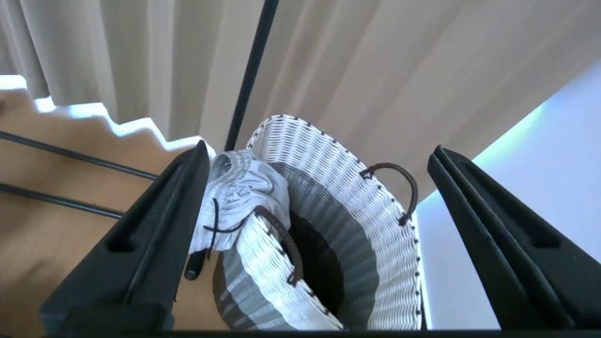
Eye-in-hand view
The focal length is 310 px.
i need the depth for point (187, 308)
That's 776 mm.
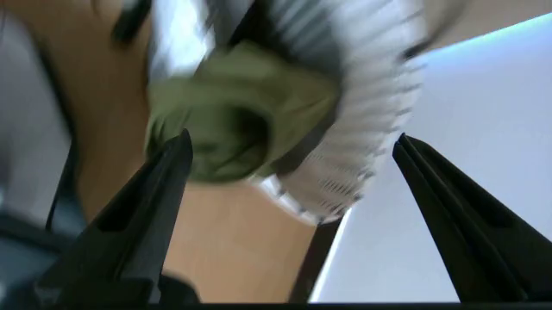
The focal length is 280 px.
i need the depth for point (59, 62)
That's 554 mm.
